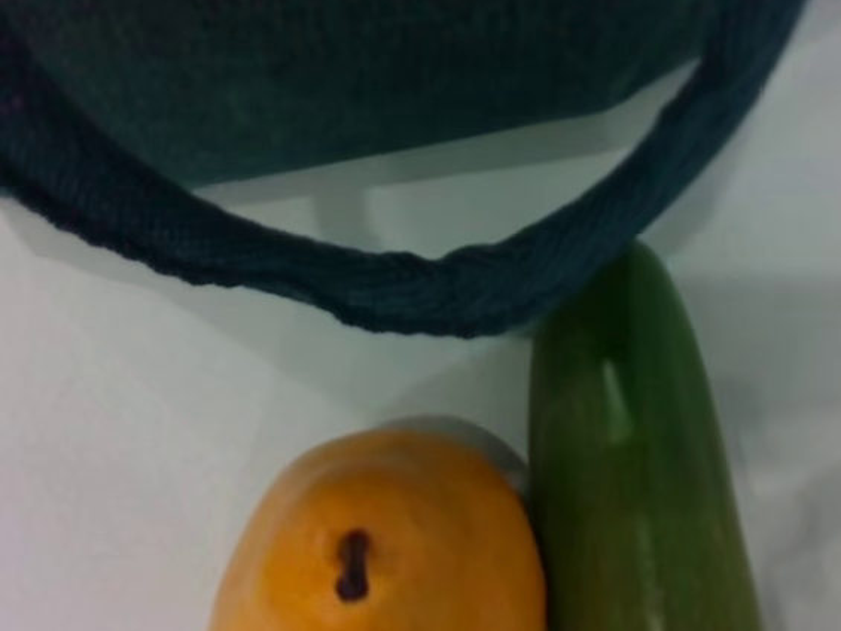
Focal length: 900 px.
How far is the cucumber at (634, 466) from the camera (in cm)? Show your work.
Physical span ≈ 4.6 cm
Endpoints: (529, 489), (724, 448)
Span in the image = √((724 − 529)² + (489 − 448)²) = 199 px
Depth = focal length × physical span ÷ span in the image = 900 × 4.6 ÷ 199 = 20.8 cm
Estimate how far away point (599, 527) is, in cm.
19.7
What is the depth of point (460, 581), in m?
0.165
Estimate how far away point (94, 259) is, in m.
0.259
